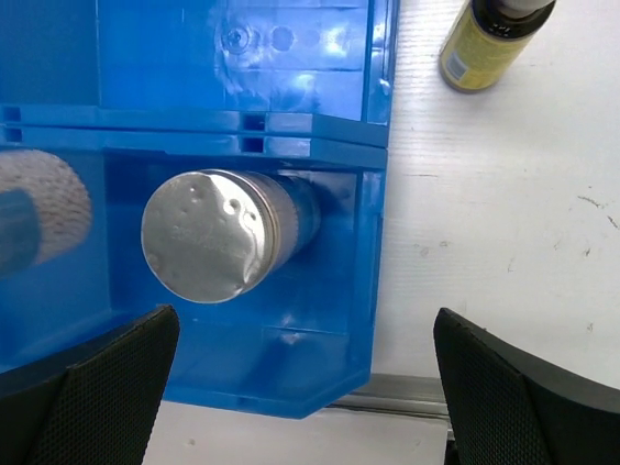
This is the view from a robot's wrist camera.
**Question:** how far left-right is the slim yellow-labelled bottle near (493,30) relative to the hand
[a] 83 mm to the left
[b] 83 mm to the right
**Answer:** [b]

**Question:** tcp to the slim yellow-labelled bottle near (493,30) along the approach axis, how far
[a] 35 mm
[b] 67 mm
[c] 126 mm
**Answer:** [c]

